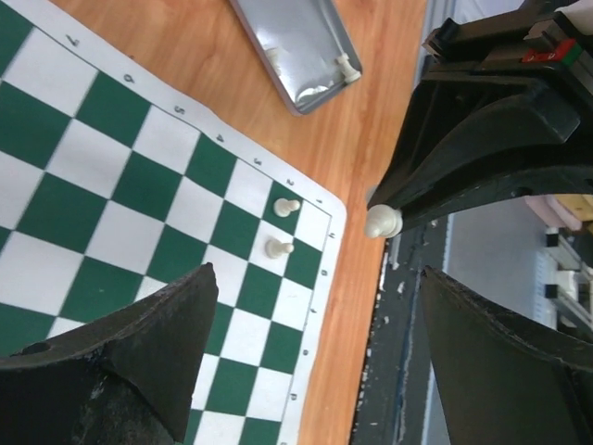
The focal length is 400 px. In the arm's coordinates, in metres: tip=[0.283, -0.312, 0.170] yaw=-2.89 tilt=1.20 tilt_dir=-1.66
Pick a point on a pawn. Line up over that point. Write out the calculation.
Pawn: at (285, 206)
Where the gripper would land: (160, 283)
Offset right in the image ~ 0.096 m
Offset up in the image ~ 0.067 m
Image right, in the arm's axes = (cos(yaw), sin(yaw)) = (cos(-2.89), sin(-2.89)) = (-0.969, -0.249)
Image up, in the arm's axes = (-sin(yaw), cos(yaw)) = (0.249, -0.969)
Move = offset right * image right + offset up * image up = 0.096 * (-0.969, -0.249) + 0.067 * (0.249, -0.969) = (-0.076, -0.089) m
Target = tip + move = (0.283, -0.312) + (-0.076, -0.089) = (0.207, -0.401) m
Distance to move = sqrt((-0.076)**2 + (-0.089)**2) = 0.117 m
Lined up already (within 0.02 m)? 0.117 >= 0.02, so no
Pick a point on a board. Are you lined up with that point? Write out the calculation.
Board: at (96, 189)
Where the gripper would land: (160, 283)
Offset right in the image ~ -0.045 m
Offset up in the image ~ 0.056 m
Image right, in the arm's axes = (cos(yaw), sin(yaw)) = (cos(-2.89), sin(-2.89)) = (-0.969, -0.249)
Image up, in the arm's axes = (-sin(yaw), cos(yaw)) = (0.249, -0.969)
Move = offset right * image right + offset up * image up = -0.045 * (-0.969, -0.249) + 0.056 * (0.249, -0.969) = (0.058, -0.043) m
Target = tip + move = (0.283, -0.312) + (0.058, -0.043) = (0.341, -0.355) m
Distance to move = sqrt(0.058**2 + (-0.043)**2) = 0.072 m
Lined up (within 0.02 m)? 0.072 >= 0.02, so no
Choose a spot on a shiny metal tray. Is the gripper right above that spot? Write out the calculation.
Shiny metal tray: at (296, 31)
Where the gripper would land: (160, 283)
Offset right in the image ~ 0.106 m
Offset up in the image ~ 0.239 m
Image right, in the arm's axes = (cos(yaw), sin(yaw)) = (cos(-2.89), sin(-2.89)) = (-0.969, -0.249)
Image up, in the arm's axes = (-sin(yaw), cos(yaw)) = (0.249, -0.969)
Move = offset right * image right + offset up * image up = 0.106 * (-0.969, -0.249) + 0.239 * (0.249, -0.969) = (-0.043, -0.258) m
Target = tip + move = (0.283, -0.312) + (-0.043, -0.258) = (0.240, -0.570) m
Distance to move = sqrt((-0.043)**2 + (-0.258)**2) = 0.262 m
Lined up (within 0.02 m)? 0.262 >= 0.02, so no
